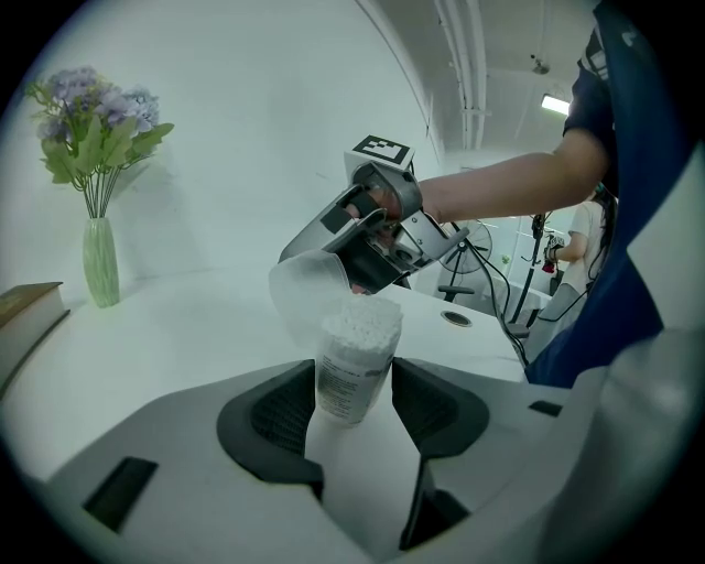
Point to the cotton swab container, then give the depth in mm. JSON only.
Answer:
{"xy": [355, 358], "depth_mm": 75}

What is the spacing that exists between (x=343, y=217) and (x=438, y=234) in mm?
91

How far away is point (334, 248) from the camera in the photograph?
136 mm

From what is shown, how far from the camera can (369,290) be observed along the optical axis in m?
0.177

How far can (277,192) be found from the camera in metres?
0.425

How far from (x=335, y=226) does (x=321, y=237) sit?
0.015 m

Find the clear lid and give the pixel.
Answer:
[310, 299]

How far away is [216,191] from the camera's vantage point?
0.291 metres

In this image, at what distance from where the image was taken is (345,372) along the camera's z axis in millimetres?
77

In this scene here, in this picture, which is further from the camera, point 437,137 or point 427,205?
point 437,137

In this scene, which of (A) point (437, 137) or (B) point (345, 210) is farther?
(A) point (437, 137)

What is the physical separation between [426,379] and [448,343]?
0.660ft

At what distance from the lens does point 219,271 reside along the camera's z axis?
0.336 metres

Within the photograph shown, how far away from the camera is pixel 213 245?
12.75 inches

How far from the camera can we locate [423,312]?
1.066ft

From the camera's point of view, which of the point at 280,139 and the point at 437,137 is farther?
the point at 437,137

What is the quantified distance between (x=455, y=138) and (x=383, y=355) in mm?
3855

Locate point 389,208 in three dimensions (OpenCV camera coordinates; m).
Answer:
(0.033, -0.070, 0.153)

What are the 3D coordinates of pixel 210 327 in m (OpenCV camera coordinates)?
(-0.176, 0.057, 0.161)
